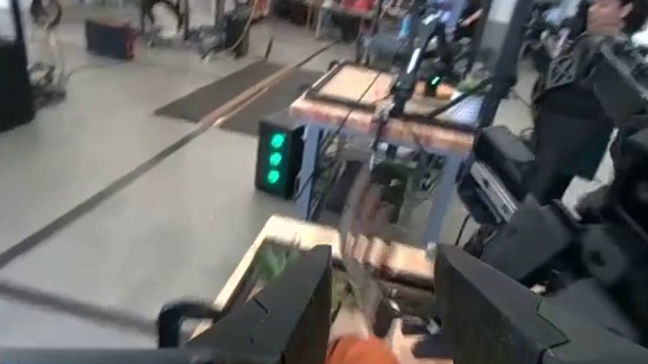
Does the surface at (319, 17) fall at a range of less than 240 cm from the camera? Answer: No
